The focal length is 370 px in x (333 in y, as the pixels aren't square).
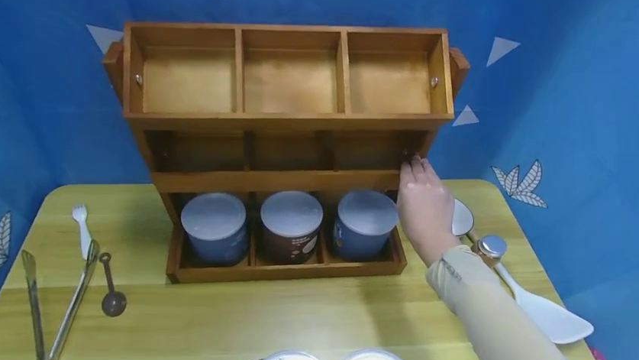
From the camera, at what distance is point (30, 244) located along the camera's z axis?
0.666 metres

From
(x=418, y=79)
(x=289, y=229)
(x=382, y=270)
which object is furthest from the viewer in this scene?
(x=382, y=270)

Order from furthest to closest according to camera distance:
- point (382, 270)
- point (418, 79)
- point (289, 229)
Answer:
point (382, 270)
point (289, 229)
point (418, 79)

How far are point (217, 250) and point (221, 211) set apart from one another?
0.251ft

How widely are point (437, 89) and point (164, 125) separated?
1.190 feet

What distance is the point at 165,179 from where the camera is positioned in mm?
522

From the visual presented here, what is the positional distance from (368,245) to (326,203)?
0.142m

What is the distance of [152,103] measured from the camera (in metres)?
0.474

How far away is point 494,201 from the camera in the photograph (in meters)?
0.872

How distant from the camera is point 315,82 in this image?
510 millimetres

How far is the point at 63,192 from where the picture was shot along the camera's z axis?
74.9 centimetres

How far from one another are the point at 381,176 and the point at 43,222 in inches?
25.97

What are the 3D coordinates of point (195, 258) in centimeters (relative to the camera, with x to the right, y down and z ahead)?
(-22.2, 15.5, 64.0)

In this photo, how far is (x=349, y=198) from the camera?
0.657 metres

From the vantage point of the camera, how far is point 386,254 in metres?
0.681

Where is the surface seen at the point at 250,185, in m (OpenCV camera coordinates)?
(-0.100, 0.010, 0.537)

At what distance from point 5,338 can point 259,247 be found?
43.0 cm

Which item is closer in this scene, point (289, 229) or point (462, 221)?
point (289, 229)

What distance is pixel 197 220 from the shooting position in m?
0.596

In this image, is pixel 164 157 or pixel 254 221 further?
pixel 254 221

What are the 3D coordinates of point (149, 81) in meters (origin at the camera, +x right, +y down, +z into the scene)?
(-0.220, -0.141, 0.481)

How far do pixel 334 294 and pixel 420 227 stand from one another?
0.838ft
